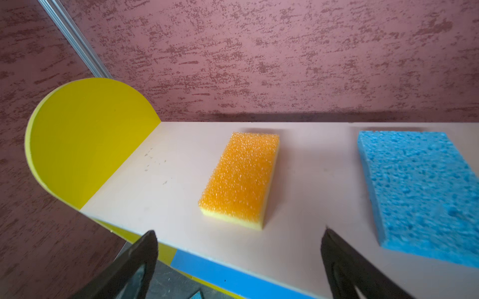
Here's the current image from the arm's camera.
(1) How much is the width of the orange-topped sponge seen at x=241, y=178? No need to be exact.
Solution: ~7 centimetres
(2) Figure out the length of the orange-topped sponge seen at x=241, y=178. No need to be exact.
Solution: ~12 centimetres
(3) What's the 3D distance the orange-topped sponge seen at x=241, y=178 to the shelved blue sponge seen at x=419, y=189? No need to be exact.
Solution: ~16 centimetres
